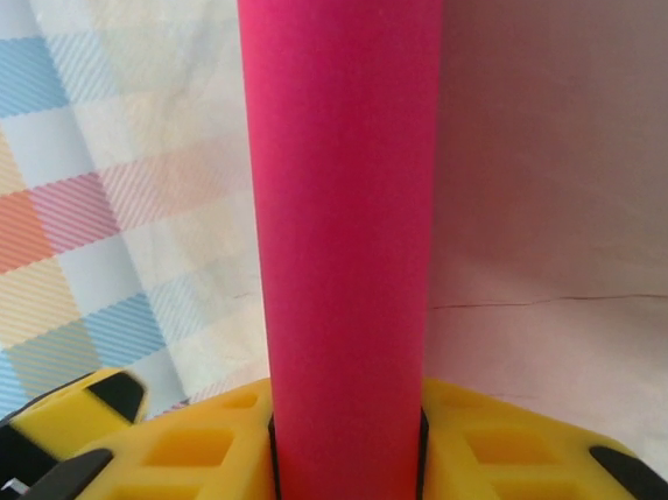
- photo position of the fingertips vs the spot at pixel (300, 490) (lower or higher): higher
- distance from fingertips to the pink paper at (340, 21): 0.07 meters
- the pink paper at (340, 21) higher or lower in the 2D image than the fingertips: higher
